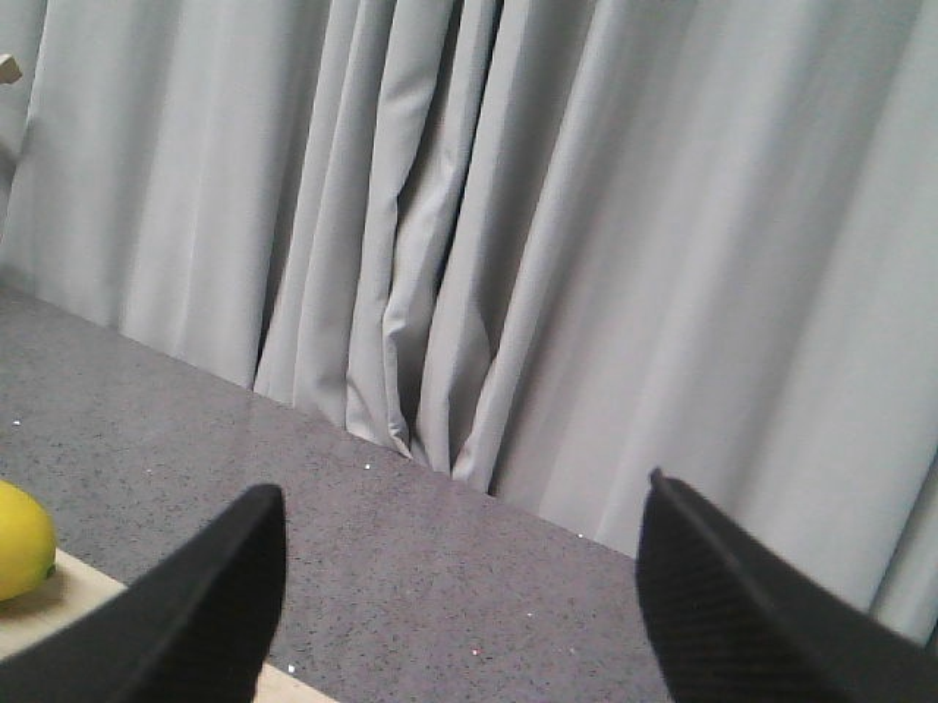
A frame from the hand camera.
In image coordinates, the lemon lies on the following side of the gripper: left.
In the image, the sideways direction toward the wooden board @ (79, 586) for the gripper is left.
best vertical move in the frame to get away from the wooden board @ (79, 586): up
